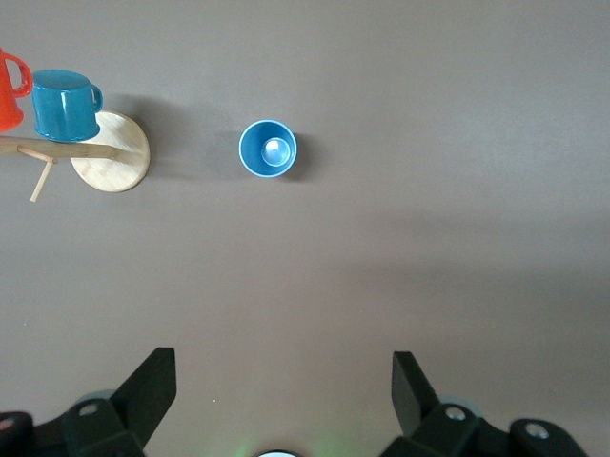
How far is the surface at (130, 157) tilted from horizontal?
Approx. 3 deg
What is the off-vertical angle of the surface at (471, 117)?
Approx. 90 deg
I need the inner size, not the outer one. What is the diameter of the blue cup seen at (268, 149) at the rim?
Approx. 7.1 cm
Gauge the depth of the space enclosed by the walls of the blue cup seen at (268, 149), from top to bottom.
Approx. 8.4 cm
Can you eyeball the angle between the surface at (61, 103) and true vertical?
Approx. 49 deg
